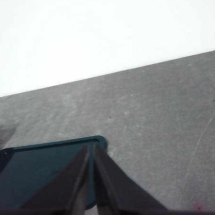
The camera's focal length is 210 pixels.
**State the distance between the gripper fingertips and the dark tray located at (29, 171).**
I'd put it at 33.8 centimeters.

